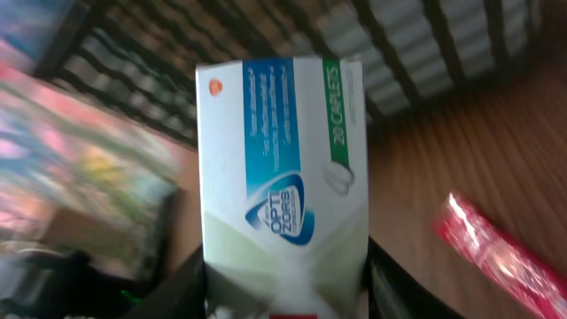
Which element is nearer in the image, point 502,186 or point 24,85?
point 502,186

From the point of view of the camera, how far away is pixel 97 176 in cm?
112.8

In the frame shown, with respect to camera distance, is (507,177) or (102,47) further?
(507,177)

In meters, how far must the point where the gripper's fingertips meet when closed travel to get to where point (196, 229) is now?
0.406

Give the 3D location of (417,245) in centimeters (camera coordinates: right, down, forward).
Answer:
(11.4, 7.3, 23.7)

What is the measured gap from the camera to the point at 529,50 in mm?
221

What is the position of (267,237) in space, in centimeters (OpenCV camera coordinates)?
(-0.3, 2.0, 7.1)

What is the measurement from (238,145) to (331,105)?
0.085 feet

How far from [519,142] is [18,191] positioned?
1631 millimetres

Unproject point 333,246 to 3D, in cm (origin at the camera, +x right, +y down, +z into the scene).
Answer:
(1.3, 2.2, 7.2)

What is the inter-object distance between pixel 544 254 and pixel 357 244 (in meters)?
0.192

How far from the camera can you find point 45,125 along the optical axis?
950 mm

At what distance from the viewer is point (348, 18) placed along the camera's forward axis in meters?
0.188

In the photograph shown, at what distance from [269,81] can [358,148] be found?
1.12 inches

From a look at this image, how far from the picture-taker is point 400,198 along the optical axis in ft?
0.878

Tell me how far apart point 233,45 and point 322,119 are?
151mm

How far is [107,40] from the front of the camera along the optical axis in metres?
0.189

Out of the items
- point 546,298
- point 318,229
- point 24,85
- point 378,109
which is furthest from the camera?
point 24,85

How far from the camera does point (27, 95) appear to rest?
0.861m

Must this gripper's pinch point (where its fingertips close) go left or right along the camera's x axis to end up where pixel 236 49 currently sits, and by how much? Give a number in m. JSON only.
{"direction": "left", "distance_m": 0.031}

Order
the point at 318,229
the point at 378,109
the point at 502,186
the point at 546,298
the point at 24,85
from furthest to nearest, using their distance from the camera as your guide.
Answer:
the point at 24,85, the point at 378,109, the point at 502,186, the point at 546,298, the point at 318,229

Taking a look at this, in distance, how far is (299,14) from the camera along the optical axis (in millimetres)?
184

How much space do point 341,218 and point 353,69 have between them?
0.039 meters

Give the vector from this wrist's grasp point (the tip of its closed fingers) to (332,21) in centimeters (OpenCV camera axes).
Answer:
(3.4, -12.5, 9.5)

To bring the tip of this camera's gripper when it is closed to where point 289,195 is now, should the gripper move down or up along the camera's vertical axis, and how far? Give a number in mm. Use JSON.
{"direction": "up", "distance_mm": 26}

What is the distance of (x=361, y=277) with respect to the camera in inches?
3.11

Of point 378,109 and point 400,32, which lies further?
point 378,109
